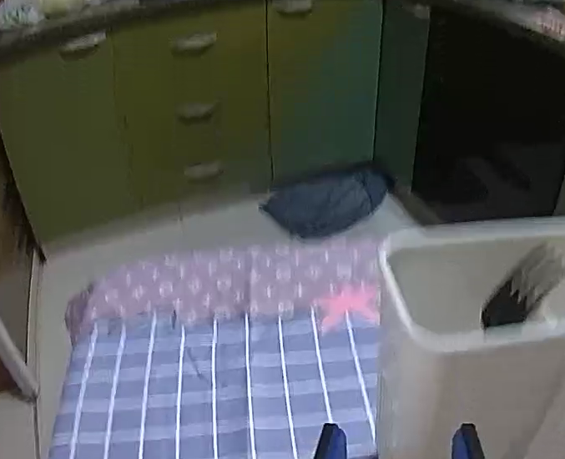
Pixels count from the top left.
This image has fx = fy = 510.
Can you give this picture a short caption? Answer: Kitchen with green cabinets and checked cloth
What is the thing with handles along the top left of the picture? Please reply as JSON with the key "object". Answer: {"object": "green cabinets"}
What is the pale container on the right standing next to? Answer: It is next to a surface covered with blue checked cloth.
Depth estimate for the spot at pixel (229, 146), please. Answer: Roughly 1.725m.
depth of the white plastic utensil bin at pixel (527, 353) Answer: Its depth is about 0.167m.
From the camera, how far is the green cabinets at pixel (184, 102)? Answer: 1.579m.
